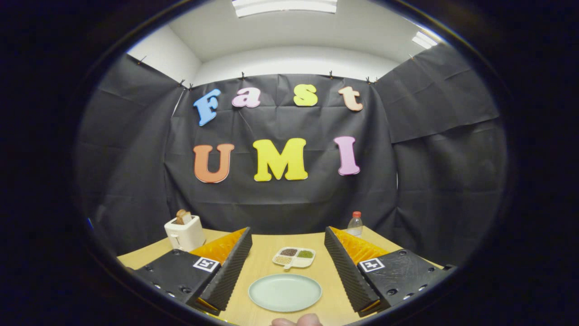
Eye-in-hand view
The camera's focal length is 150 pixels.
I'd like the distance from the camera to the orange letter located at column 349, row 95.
The camera is 38.8 inches from the orange letter located at column 349, row 95.

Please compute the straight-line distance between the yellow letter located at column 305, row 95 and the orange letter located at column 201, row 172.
I'd say 38.5 inches.

